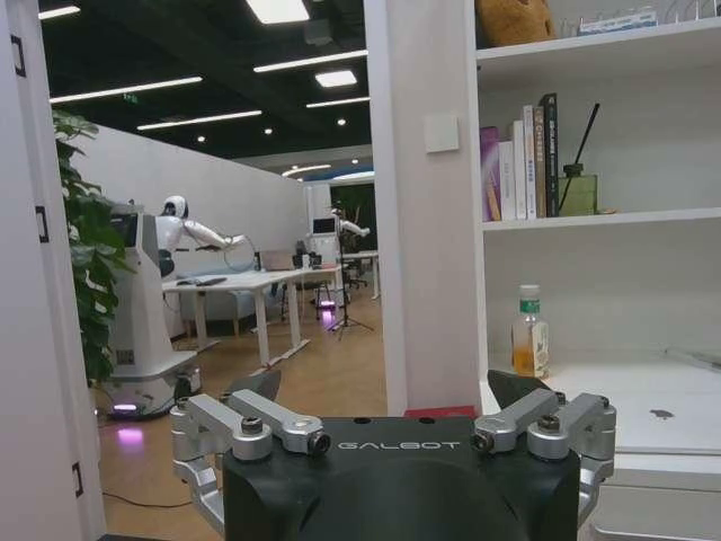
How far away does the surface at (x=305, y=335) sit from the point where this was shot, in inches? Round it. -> About 179 in.
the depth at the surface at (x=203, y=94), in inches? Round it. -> The depth is 269 in.
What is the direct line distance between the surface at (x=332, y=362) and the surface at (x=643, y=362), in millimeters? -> Roughly 2809 mm.
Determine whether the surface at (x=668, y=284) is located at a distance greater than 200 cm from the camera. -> no
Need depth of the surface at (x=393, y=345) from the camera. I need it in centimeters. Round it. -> The camera is 123 cm from the surface at (x=393, y=345).
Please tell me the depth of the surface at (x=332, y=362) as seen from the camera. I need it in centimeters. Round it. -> The camera is 363 cm from the surface at (x=332, y=362).
